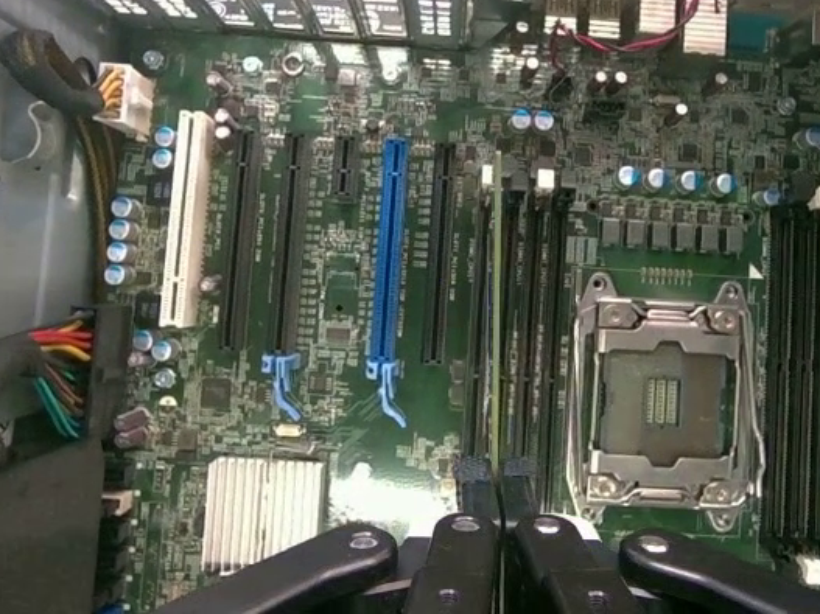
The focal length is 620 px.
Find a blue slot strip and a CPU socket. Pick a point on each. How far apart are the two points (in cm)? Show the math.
Blue slot strip: at (381, 366), depth: about 24.1 cm
CPU socket: at (662, 412), depth: about 25.1 cm
Gap across the image: about 11.5 cm
Depth gap = 25.1 - 24.1 = 1.0 cm
Total distance = sqrt(gap across the image^2 + depth gap^2) = sqrt(11.5^2 + 1.0^2) = 11.5 cm
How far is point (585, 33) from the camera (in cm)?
25.2
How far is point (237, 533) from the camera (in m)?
0.236
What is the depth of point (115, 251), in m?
0.243
